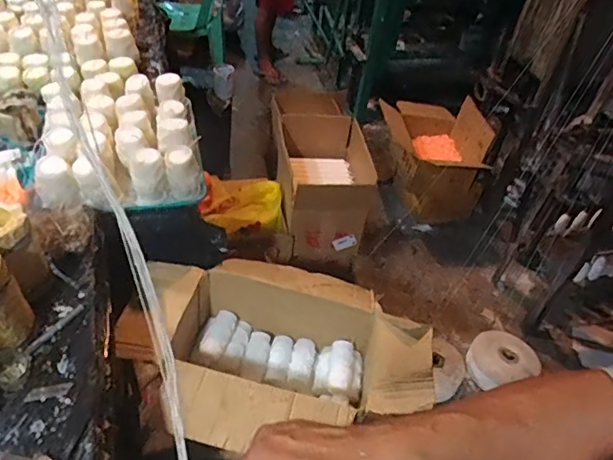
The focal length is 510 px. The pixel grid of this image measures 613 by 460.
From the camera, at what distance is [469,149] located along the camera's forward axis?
6.161ft

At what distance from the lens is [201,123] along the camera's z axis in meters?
1.94

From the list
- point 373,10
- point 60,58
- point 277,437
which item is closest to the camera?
point 277,437

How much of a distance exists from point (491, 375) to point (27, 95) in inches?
59.47

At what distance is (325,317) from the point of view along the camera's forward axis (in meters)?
1.12

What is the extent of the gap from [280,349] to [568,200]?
950 mm

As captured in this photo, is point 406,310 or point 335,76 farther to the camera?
point 335,76

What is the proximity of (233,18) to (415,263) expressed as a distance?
5.197 feet

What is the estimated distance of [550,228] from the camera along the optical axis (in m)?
1.75

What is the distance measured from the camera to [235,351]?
3.680 feet

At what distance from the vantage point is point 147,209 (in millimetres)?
1023

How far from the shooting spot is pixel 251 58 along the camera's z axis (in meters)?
2.80

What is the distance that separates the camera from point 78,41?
1.32 metres

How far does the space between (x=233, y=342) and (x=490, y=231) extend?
51.61 inches

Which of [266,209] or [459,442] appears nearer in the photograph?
[459,442]

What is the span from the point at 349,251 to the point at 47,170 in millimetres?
970

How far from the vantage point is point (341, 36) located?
91.89 inches

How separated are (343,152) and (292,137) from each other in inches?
7.26

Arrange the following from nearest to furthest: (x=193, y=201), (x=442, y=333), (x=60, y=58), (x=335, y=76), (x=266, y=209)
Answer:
(x=193, y=201)
(x=60, y=58)
(x=266, y=209)
(x=442, y=333)
(x=335, y=76)

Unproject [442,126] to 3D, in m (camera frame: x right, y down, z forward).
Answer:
(0.587, -0.445, 2.189)

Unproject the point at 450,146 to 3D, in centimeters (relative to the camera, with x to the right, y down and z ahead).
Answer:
(56.3, -32.8, 199.4)

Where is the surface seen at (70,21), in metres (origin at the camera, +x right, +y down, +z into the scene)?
(-0.647, -0.572, 1.395)

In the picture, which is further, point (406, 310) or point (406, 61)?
point (406, 61)
